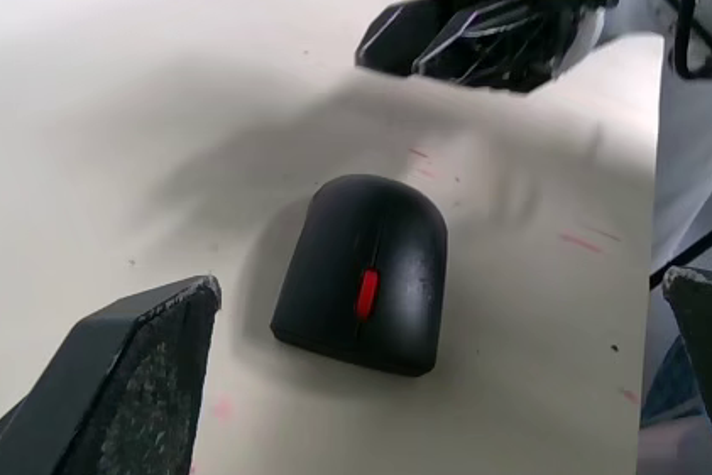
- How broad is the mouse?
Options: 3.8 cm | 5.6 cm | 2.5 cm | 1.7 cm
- 5.6 cm
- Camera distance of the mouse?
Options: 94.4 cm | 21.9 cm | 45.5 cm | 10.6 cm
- 21.9 cm
